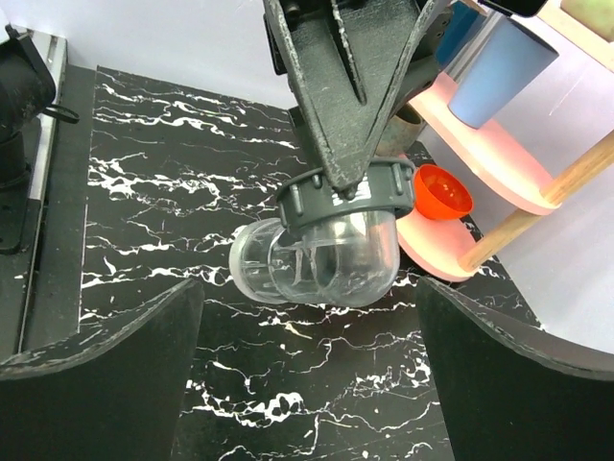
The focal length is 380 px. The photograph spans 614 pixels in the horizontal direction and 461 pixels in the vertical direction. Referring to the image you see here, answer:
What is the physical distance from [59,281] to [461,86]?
55.4 cm

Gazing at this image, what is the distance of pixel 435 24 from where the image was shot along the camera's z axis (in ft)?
0.664

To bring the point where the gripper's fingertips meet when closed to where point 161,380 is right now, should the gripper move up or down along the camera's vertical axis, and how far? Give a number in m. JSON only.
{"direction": "down", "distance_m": 0.025}

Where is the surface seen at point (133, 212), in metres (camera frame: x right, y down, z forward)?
(-0.207, -0.026, 0.437)

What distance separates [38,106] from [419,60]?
1.073 ft

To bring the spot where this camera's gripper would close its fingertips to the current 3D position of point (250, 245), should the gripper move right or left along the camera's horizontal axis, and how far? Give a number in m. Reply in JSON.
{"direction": "left", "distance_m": 0.036}

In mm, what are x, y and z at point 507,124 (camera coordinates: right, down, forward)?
(383, -214, 724)

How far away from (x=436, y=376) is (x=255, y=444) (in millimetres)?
279

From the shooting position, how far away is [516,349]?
3.15 inches

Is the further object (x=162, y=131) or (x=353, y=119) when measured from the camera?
(x=162, y=131)

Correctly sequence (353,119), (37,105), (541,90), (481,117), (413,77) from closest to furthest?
1. (353,119)
2. (413,77)
3. (37,105)
4. (481,117)
5. (541,90)

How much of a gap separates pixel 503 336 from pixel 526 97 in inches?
29.79

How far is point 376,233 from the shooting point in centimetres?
16.2

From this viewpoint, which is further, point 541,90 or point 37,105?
point 541,90

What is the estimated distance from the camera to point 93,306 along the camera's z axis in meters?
0.352

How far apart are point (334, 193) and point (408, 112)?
59.8 cm

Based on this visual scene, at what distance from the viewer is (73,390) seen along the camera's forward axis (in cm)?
7.1

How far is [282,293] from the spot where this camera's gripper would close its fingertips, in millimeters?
69

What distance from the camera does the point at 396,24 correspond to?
15.4 centimetres

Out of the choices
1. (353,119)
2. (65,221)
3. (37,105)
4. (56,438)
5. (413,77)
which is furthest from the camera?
(65,221)

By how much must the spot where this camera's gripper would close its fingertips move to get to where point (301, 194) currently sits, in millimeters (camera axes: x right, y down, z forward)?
(-2, -37, 13)

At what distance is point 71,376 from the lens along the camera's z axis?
0.230ft

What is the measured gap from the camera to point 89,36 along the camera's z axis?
1.905 feet

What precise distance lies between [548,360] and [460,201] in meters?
0.614

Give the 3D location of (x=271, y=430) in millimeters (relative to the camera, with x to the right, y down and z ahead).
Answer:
(-38, 185, 352)

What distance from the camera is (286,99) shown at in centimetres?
74.8

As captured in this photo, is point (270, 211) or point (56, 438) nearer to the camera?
point (56, 438)
